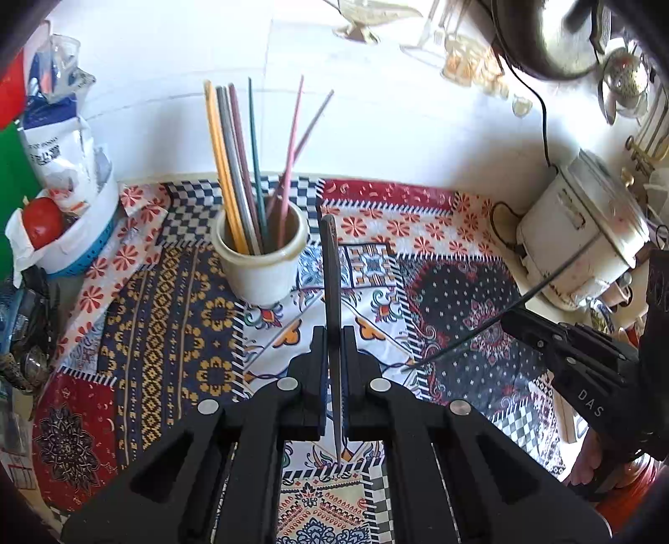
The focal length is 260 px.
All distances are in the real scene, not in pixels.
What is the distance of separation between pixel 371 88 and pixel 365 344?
1.031 ft

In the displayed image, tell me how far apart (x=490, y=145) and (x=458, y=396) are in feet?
1.278

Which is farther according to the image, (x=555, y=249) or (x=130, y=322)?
(x=555, y=249)

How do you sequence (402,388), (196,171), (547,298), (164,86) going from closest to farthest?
(402,388)
(164,86)
(196,171)
(547,298)

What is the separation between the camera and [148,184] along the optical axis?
1.010ft

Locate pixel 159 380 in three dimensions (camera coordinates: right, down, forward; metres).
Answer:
(-0.187, 0.118, 0.207)

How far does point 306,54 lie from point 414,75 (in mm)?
137

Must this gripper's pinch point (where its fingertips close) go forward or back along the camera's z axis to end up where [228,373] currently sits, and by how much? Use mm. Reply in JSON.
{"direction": "forward", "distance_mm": 103}

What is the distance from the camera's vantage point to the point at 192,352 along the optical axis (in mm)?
235

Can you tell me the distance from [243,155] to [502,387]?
1.406ft

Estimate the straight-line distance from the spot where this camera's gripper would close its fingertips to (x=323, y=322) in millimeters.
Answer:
158

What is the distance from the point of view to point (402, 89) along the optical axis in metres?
0.265

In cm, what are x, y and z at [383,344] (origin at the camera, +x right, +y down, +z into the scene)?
(5.7, 8.7, 28.6)

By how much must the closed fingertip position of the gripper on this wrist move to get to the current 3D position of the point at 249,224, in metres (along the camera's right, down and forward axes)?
(-0.086, -0.080, 0.118)

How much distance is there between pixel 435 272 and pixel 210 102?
1.179ft

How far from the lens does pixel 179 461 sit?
0.151 feet

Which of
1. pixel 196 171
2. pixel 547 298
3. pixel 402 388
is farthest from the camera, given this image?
pixel 547 298

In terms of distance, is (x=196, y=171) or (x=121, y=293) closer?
(x=121, y=293)

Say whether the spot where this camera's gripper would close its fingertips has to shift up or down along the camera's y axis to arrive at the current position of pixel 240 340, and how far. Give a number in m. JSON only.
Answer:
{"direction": "down", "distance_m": 0.041}

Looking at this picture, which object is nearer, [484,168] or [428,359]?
[428,359]

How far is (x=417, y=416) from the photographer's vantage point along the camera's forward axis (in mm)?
63

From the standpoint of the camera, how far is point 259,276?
0.741 feet

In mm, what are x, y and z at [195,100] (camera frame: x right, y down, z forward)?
(-175, -213, 236)

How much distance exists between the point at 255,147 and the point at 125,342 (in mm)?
263

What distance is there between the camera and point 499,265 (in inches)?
16.09

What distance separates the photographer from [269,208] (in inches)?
9.93

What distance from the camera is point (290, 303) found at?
0.291 m
